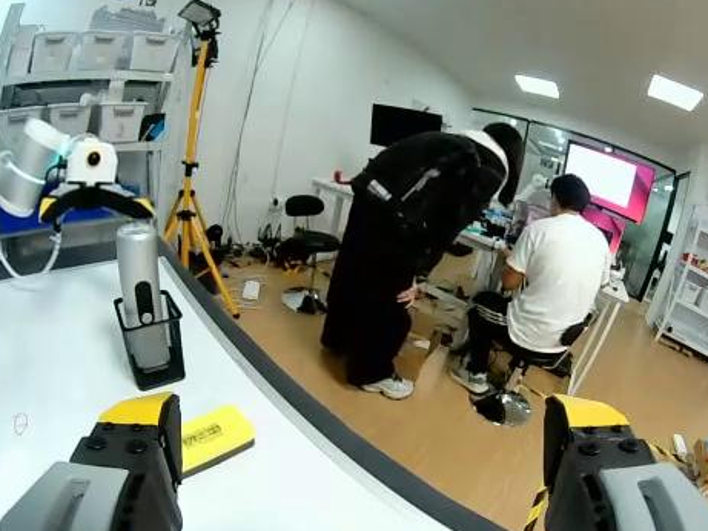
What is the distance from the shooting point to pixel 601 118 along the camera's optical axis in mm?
3716

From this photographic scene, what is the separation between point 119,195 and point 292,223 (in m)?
2.931

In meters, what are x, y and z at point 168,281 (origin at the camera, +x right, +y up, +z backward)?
(-0.378, -0.034, -0.581)

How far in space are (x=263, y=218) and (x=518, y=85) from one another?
4.220 metres

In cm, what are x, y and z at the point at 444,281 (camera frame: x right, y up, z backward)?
(93.5, -16.8, -325.9)

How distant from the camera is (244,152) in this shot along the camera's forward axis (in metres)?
2.601

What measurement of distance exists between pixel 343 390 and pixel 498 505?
3.000 feet

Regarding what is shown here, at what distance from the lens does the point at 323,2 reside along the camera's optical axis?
8.148 ft

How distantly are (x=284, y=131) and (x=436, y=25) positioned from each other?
2.164 m

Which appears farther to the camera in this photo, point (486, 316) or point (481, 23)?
point (481, 23)

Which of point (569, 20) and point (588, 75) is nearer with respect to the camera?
point (569, 20)

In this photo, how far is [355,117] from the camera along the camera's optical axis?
339.0 centimetres

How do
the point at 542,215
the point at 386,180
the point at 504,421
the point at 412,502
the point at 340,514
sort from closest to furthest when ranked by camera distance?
the point at 340,514, the point at 412,502, the point at 386,180, the point at 504,421, the point at 542,215

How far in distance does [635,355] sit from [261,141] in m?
4.161

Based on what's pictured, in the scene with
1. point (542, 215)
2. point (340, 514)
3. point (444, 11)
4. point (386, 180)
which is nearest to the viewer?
point (340, 514)

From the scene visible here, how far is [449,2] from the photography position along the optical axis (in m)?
2.271

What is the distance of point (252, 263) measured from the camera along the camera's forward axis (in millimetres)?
2663

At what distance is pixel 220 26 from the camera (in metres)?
1.945

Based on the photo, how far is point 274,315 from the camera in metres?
2.002

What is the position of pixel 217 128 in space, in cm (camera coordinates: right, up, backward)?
(-113.1, 112.3, -232.7)

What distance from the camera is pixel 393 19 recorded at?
9.631ft

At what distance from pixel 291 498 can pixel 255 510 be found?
0.125ft
